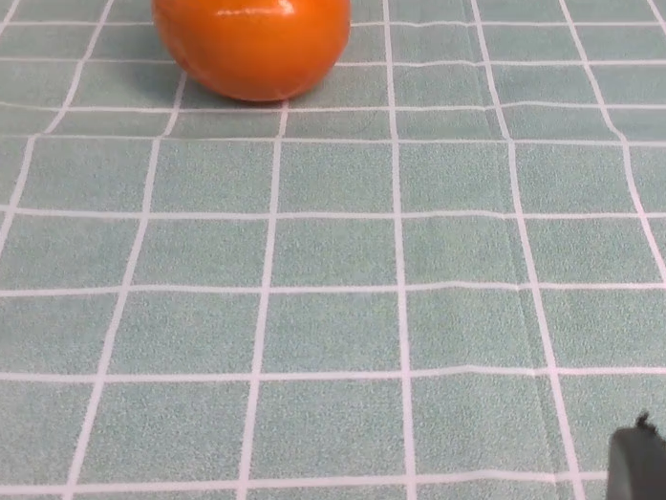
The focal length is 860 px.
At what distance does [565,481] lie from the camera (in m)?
0.244

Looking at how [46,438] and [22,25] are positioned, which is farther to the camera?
[22,25]

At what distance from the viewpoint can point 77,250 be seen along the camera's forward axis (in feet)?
1.056

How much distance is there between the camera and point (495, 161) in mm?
358

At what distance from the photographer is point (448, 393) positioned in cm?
26.9

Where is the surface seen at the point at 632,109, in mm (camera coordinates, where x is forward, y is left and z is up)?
(385, -135, 63)

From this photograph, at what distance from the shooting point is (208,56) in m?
0.367

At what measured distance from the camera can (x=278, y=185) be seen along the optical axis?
348mm

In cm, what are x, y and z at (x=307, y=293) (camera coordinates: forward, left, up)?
(30.4, 0.9, -1.5)

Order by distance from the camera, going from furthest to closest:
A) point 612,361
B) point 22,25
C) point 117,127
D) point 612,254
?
point 22,25 > point 117,127 > point 612,254 > point 612,361

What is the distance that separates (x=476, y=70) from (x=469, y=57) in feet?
0.042

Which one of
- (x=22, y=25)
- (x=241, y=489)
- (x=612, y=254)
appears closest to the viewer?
(x=241, y=489)

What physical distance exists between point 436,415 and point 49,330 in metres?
0.131

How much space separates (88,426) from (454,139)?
193 mm

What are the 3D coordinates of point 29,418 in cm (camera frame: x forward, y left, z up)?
(26.7, 9.1, -5.1)

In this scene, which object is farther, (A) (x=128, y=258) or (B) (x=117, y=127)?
(B) (x=117, y=127)

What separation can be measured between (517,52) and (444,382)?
0.215 m

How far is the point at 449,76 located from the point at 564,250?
5.01 inches

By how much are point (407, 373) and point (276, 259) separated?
0.231ft

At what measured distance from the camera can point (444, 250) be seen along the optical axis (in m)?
0.318

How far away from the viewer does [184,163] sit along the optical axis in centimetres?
35.9

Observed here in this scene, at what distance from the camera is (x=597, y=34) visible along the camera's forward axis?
437 mm

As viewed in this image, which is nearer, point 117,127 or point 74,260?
point 74,260
